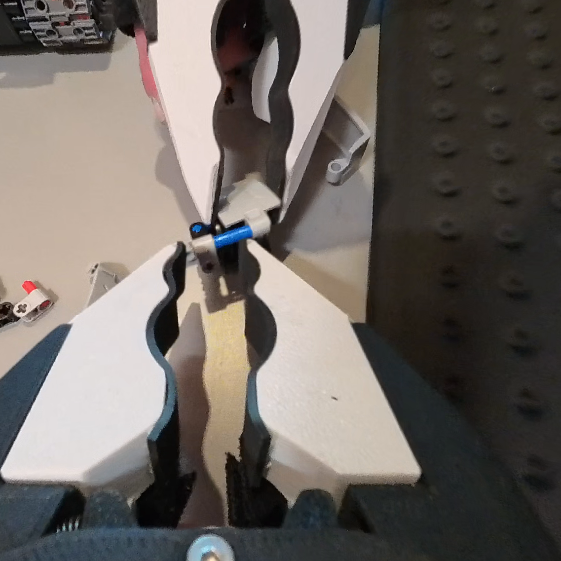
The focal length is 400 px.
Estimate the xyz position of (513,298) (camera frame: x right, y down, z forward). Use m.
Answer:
(0.085, 0.007, 0.169)

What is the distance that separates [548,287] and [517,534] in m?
0.133

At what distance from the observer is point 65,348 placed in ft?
0.261

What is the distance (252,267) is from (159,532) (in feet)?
0.260

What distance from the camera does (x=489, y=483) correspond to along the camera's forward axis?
0.068 meters

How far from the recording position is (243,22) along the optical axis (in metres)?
0.182

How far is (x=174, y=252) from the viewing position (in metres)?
0.120

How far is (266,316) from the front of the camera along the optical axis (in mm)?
99

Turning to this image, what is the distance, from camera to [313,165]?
0.214m

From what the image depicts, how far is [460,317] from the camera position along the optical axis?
0.163m

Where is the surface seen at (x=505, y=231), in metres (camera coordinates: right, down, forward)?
(0.088, -0.020, 0.181)

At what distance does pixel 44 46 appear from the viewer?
237mm

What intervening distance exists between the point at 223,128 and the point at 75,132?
8.5cm

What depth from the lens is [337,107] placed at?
0.201 m

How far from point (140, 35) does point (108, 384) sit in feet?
0.484

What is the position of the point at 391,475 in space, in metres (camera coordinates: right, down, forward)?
(0.016, 0.031, 0.066)
